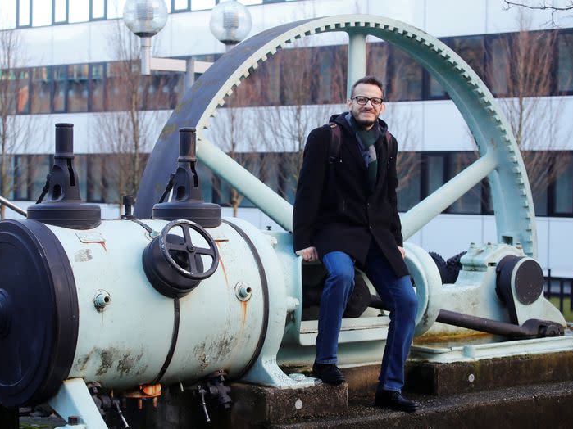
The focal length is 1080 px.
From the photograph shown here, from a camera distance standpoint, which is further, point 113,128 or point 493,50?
point 113,128

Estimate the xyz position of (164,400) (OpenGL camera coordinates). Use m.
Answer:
(-0.67, -1.02, -5.90)

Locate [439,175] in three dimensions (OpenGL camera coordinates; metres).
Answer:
(3.42, 0.87, -24.05)

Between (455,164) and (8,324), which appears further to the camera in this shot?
(455,164)

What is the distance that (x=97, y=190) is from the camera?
29.6 metres

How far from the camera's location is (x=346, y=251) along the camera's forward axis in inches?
228

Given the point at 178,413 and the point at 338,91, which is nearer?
the point at 178,413

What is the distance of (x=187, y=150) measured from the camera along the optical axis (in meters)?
5.58

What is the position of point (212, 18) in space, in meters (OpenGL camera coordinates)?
(-0.82, 2.19, -11.97)

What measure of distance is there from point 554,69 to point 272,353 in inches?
708

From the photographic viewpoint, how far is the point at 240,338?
214 inches

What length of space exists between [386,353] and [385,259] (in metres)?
0.52

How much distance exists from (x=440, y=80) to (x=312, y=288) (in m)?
2.61

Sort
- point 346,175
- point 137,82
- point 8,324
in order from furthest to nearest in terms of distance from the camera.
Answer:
1. point 137,82
2. point 346,175
3. point 8,324

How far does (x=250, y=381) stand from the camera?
18.5 ft

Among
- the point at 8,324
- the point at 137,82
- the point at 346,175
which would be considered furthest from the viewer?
the point at 137,82

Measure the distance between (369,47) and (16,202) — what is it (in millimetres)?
13587

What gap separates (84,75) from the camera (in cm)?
2931

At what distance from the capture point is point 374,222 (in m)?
5.89

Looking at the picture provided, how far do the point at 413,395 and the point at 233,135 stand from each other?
18.6 meters

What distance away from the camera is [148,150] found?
26406 mm

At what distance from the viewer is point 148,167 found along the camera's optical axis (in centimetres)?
741

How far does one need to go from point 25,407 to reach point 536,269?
412 cm
